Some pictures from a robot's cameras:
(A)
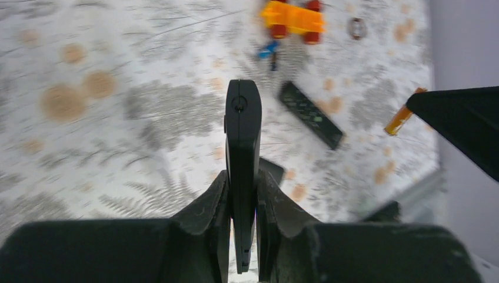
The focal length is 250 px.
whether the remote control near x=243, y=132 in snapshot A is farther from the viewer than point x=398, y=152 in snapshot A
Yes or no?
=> No
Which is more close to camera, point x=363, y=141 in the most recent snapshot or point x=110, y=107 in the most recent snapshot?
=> Point x=110, y=107 in the most recent snapshot
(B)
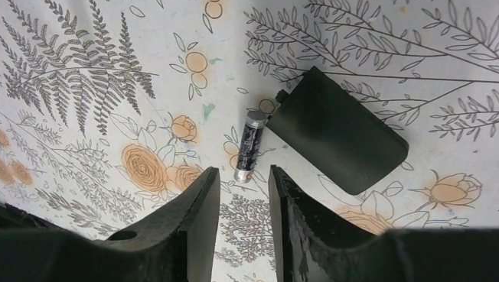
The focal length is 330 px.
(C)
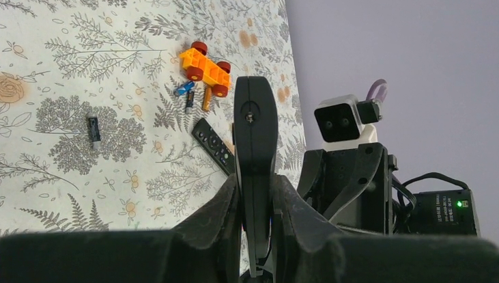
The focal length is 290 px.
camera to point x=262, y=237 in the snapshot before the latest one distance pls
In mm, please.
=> 213 millimeters
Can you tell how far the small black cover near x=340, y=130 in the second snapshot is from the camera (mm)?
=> 148 millimeters
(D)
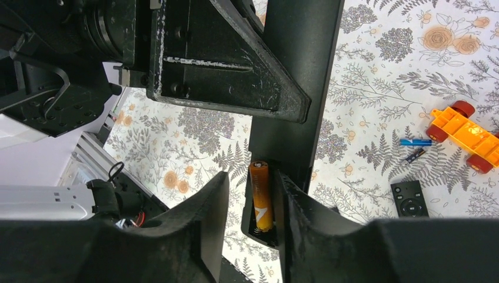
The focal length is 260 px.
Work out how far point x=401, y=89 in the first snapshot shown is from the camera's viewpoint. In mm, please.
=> 551 millimeters
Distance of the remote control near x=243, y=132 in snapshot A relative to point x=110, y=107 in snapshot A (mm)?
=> 257 millimeters
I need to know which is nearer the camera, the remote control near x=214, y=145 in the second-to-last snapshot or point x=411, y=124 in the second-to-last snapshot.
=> The remote control near x=214, y=145 in the second-to-last snapshot
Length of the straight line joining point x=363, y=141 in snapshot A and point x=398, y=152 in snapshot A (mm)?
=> 125 millimeters
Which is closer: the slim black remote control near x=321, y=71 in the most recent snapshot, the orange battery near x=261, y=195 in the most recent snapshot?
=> The slim black remote control
